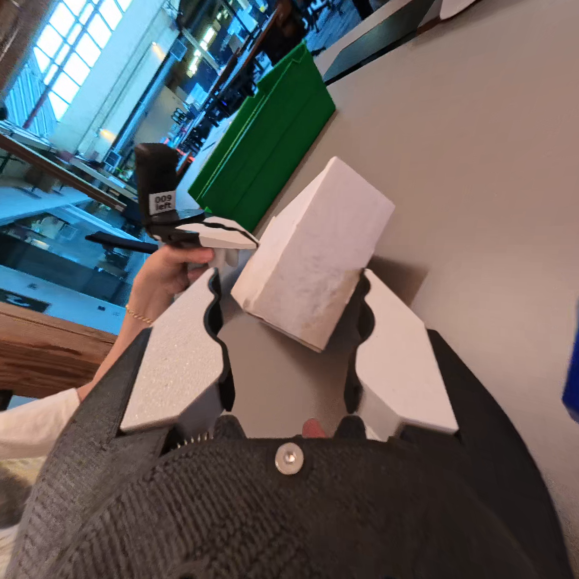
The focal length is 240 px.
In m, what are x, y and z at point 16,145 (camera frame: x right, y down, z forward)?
(-4.047, -2.129, 3.600)

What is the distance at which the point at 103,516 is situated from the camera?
42mm

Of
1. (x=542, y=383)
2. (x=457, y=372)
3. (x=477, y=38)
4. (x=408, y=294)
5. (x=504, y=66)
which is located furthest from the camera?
(x=477, y=38)

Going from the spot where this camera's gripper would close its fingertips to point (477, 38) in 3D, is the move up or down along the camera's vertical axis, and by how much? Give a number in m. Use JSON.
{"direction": "up", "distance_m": 0.244}

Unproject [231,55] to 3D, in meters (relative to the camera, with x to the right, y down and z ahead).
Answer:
(-0.913, -3.682, 3.819)

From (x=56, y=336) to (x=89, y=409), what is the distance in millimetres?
939

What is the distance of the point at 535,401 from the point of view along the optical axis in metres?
0.113

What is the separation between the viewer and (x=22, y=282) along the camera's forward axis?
405.4 cm

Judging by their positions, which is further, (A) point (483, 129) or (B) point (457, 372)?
(A) point (483, 129)

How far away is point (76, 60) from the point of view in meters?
4.726

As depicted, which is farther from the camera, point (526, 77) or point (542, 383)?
point (526, 77)

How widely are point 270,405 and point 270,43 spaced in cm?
402.6

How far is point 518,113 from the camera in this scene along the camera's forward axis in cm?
18.2

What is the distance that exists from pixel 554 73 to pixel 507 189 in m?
0.101

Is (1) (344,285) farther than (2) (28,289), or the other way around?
(2) (28,289)

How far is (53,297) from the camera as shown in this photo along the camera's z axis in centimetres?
414.7

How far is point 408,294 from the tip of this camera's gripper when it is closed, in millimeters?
94

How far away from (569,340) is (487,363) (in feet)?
0.112

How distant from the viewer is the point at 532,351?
0.121 meters

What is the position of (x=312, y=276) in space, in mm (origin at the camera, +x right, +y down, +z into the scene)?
(13, -8, 142)

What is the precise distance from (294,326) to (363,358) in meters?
0.069

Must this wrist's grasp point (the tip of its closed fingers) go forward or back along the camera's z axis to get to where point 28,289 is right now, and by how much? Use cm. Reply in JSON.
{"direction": "forward", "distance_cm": 380.5}

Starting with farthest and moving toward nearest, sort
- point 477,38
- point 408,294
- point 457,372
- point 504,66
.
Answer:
point 477,38 > point 504,66 > point 408,294 > point 457,372

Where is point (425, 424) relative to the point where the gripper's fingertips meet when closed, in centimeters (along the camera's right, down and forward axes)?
(3.3, 4.8, -9.3)

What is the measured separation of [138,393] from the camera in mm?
66

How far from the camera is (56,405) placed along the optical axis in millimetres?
375

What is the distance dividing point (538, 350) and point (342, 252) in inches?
4.24
